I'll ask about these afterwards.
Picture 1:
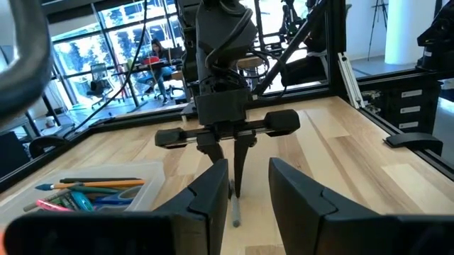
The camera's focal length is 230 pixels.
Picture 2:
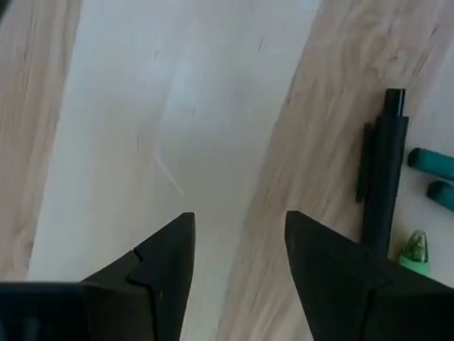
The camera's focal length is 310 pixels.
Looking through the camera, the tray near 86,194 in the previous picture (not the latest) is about 0.342 m away.
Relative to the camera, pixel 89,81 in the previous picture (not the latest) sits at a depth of 4.188 m.
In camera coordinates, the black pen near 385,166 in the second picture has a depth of 0.115 m.
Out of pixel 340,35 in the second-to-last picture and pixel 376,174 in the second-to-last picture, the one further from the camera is pixel 340,35 in the second-to-last picture.
